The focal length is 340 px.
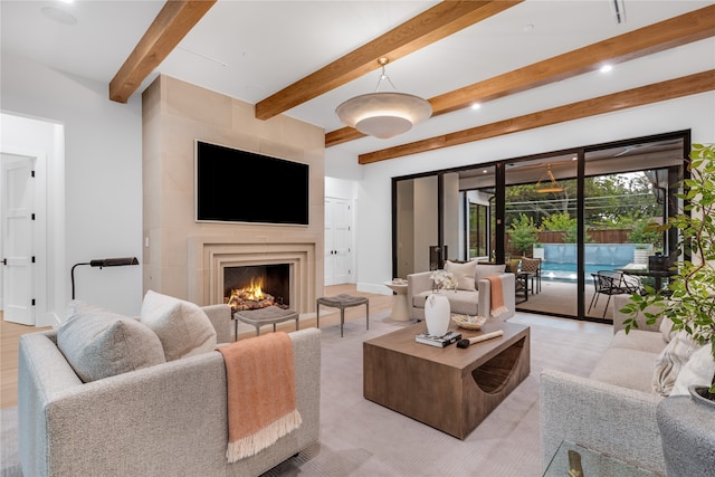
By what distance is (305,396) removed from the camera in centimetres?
168

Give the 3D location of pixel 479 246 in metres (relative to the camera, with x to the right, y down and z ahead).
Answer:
(2.18, 0.14, 6.11)

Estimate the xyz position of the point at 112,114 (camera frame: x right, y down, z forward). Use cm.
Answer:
(-285, -144, 399)

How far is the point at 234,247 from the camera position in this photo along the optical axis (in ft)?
14.0

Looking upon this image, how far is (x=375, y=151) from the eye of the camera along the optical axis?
6.90m

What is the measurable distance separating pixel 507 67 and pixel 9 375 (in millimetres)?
5331

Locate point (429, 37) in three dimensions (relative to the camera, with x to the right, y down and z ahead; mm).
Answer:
(561, -1566, 2672)

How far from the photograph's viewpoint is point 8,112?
335 cm

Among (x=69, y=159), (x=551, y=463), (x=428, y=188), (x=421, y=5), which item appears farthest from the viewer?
(x=428, y=188)

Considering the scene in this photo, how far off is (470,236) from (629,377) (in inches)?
182

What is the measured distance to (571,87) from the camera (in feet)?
13.0

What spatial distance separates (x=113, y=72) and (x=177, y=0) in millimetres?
1854

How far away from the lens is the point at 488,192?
19.0ft

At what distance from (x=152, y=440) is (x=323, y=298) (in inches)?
122

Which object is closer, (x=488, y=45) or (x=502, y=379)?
(x=502, y=379)

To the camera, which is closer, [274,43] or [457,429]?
[457,429]

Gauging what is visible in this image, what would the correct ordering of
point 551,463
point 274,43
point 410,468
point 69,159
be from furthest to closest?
1. point 69,159
2. point 274,43
3. point 410,468
4. point 551,463

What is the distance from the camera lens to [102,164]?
12.9ft

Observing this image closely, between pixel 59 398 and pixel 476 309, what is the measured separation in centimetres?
382

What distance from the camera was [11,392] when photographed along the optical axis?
2.54m

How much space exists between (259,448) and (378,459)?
684 millimetres

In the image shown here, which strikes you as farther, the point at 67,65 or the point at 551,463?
the point at 67,65

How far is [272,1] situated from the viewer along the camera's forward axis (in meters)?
2.53
